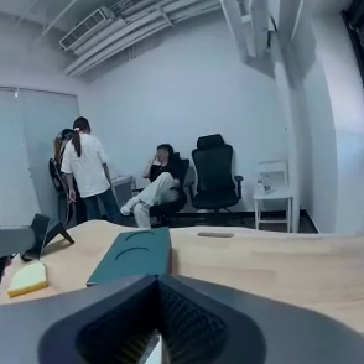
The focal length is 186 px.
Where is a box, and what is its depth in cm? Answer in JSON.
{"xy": [134, 253], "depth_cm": 41.2}
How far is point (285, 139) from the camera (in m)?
1.98
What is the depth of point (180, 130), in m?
2.58
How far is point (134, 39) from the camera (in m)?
2.27
